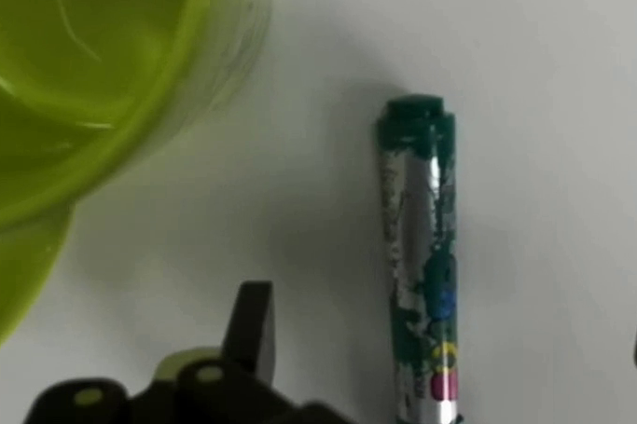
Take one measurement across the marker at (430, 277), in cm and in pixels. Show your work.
True size ≈ 1.7 cm
Edges: (390, 278), (456, 277)
Size in the image = √((456 - 390)² + (278 - 277)²) = 66 px
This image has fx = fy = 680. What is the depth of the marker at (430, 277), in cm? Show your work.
Depth = focal length · true size / size in the image = 680 · 1.7 / 66 = 17.5 cm
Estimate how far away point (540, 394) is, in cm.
20.1
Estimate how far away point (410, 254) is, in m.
0.174
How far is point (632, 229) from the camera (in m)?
0.190
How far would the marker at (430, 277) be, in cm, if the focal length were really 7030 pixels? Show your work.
Depth = focal length · true size / size in the image = 7030 · 1.7 / 66 = 181.1 cm
